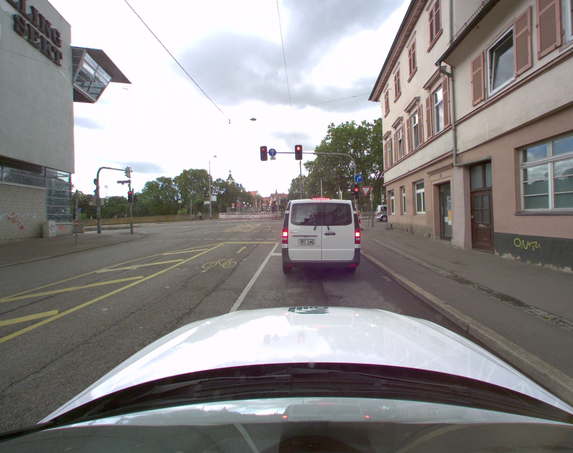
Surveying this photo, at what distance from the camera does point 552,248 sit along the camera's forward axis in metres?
5.39

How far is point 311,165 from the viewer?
44.0m

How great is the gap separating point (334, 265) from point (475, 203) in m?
6.47

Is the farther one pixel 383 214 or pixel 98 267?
pixel 383 214

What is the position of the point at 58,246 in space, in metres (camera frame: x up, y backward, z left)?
(-0.97, -13.80, 11.80)

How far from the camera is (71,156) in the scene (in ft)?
62.5

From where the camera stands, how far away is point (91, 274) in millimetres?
6895

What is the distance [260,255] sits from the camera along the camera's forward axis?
8.82 meters

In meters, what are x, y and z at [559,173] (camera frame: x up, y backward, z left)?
(1.23, -5.28, -6.49)

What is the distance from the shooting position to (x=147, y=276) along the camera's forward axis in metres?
6.39

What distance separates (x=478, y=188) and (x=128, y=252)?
13.3 m

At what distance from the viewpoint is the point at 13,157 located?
1445cm

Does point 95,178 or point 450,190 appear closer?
point 450,190

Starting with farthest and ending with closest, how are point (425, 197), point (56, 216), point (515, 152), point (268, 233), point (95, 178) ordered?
point (95, 178) → point (56, 216) → point (268, 233) → point (425, 197) → point (515, 152)

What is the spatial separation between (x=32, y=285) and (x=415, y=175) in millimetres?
14919

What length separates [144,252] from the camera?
10.3 meters

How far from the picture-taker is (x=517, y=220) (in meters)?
6.28

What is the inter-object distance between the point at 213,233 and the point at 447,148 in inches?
564

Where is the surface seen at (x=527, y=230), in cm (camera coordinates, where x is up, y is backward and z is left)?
(-11, -601, -638)

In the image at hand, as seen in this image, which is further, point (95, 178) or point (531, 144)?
point (95, 178)

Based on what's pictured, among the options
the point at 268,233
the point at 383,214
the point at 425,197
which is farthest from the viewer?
the point at 383,214

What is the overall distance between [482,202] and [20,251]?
63.7 ft

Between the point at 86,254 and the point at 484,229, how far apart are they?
1542 cm
